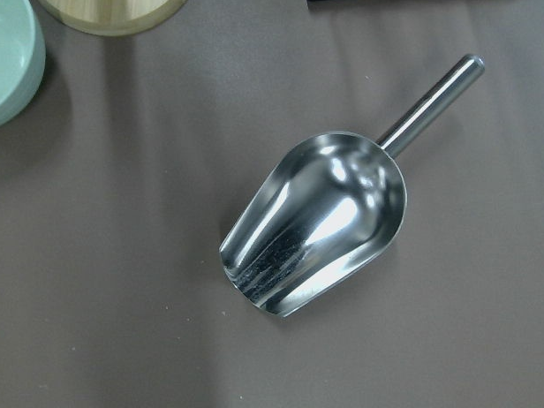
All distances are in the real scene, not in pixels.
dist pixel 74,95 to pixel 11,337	19.5 cm
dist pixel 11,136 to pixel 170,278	17.3 cm
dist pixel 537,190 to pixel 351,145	16.7 cm
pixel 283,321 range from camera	31.6 cm
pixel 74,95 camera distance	33.4 cm
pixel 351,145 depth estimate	29.6 cm
